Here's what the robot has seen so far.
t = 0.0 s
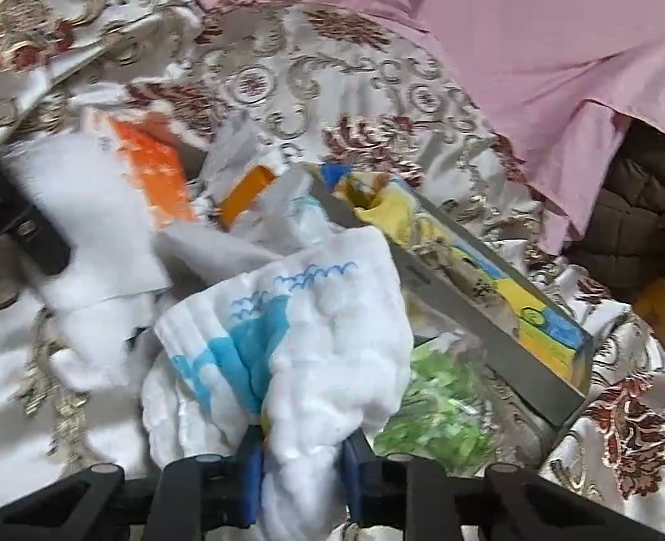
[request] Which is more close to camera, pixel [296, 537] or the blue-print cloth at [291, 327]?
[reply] pixel [296, 537]
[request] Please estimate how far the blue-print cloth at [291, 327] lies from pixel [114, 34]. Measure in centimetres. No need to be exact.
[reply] 38 centimetres
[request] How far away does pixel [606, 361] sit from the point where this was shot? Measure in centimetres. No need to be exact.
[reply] 46 centimetres
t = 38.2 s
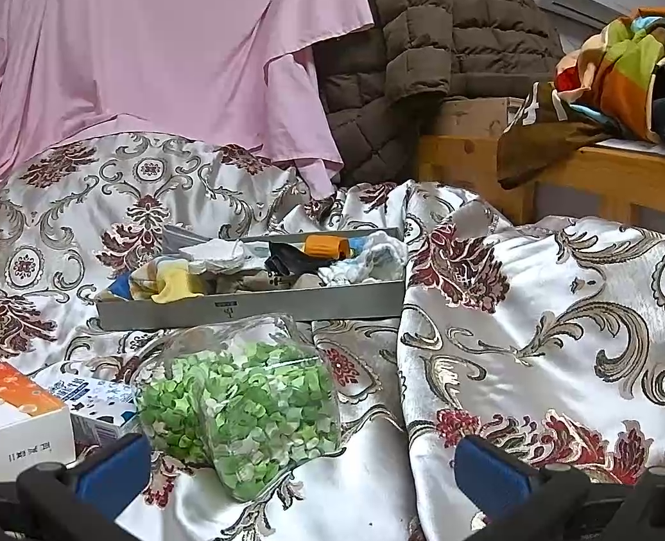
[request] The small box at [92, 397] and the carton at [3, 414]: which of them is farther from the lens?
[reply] the small box
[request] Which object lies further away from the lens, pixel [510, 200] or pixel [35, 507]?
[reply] pixel [510, 200]
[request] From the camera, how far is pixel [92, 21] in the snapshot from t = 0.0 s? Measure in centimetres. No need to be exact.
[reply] 37 centimetres
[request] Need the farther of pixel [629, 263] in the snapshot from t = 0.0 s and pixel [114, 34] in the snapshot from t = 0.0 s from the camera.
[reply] pixel [629, 263] in the snapshot from t = 0.0 s
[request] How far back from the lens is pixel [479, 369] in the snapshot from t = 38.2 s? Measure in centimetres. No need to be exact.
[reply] 33 centimetres
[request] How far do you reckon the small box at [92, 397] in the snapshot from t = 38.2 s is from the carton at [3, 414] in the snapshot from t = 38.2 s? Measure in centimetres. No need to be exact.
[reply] 8 centimetres
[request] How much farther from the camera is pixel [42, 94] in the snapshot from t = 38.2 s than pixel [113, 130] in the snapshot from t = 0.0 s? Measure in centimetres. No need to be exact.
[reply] 75 centimetres
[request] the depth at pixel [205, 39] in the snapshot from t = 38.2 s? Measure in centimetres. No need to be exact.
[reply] 112 centimetres
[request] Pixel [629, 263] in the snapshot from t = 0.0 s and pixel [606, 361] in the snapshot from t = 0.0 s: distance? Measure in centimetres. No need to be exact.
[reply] 36 centimetres
